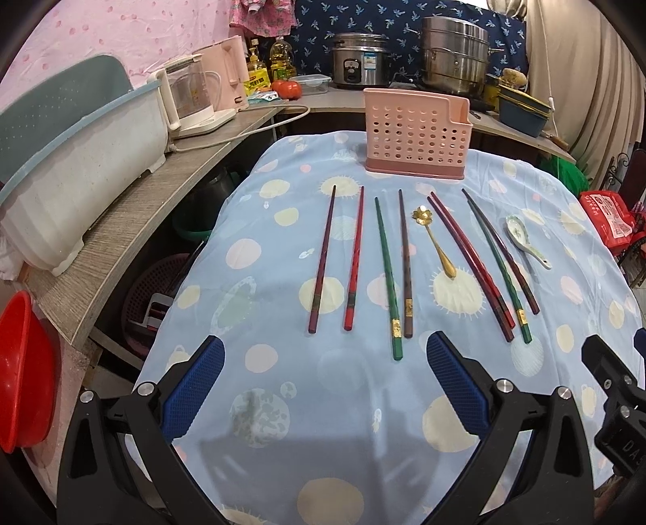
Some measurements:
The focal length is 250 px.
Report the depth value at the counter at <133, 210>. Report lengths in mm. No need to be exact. 298 millimeters
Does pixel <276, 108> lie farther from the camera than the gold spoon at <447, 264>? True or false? true
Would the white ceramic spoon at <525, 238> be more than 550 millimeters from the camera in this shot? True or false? false
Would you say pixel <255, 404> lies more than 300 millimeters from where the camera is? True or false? false
